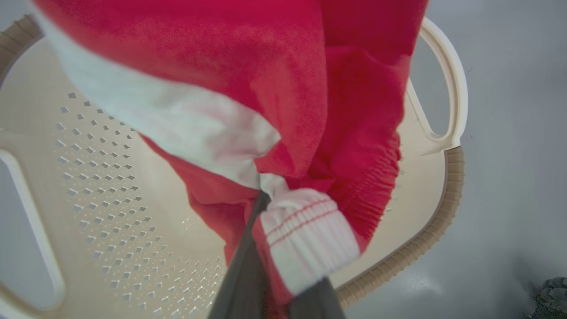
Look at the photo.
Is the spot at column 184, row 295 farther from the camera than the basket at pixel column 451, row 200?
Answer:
Yes.
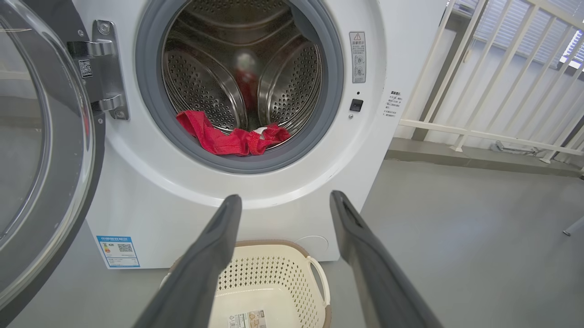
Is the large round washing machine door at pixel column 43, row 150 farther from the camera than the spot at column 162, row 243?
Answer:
No.
